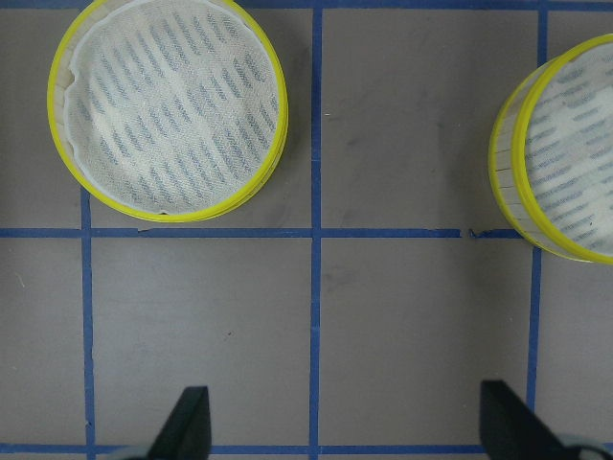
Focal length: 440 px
<question>What's the camera depth reading for the surface at column 514, row 336 in mm? Digits only.</question>
<answer>480</answer>
<question>Estimate the true distance between the surface at column 475, row 439 and the surface at column 514, row 336. Give it in mm. Digits only.</question>
<answer>122</answer>
<question>What's the range from the camera to the surface at column 412, row 393 in mm? Digits only.</question>
<answer>482</answer>
